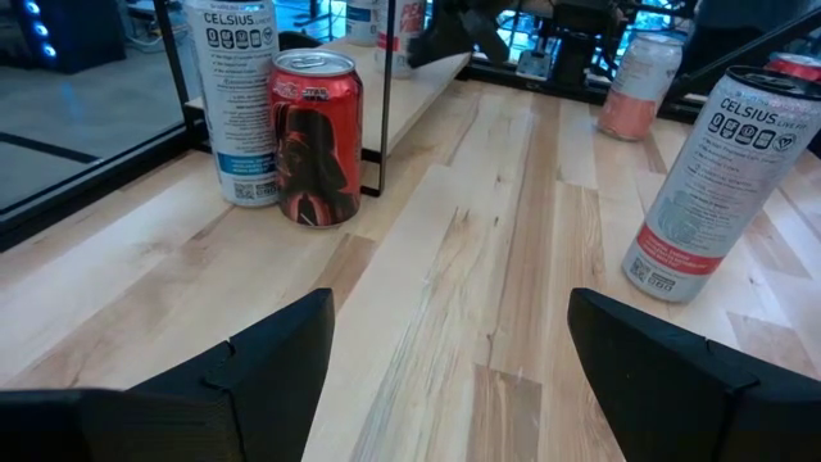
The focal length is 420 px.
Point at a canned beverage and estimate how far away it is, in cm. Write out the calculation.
Position in the image: (757, 127)
Endpoints: (681, 151), (760, 209)
Span in pixels = √((760 − 681)² + (209 − 151)²) = 98 px
Physical span ≈ 5.9 cm
Depth = focal length × physical span / span in pixels = 420 × 5.9 / 98 = 25.3 cm
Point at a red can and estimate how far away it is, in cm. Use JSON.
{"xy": [314, 78], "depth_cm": 26.4}
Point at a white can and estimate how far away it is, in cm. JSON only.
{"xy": [232, 26], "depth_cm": 25.4}
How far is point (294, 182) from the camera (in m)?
0.308
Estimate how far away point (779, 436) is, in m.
0.052
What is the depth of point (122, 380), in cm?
22.6
